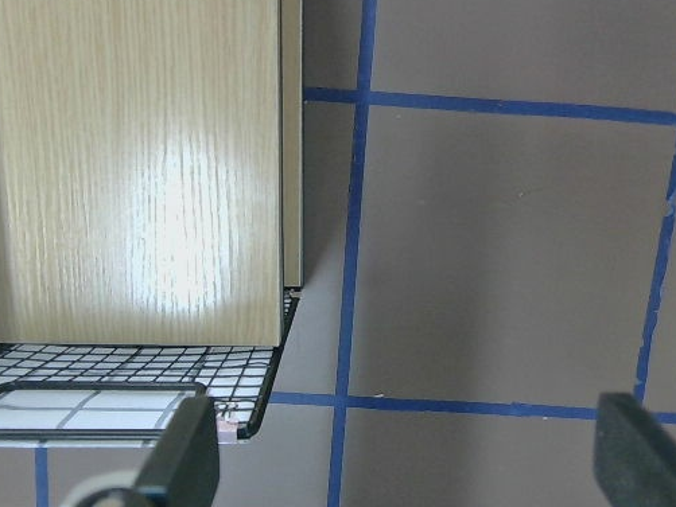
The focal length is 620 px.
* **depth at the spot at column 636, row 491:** 11.9cm
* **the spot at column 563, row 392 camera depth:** 49.2cm
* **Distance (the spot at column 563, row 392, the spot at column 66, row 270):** 37.7cm
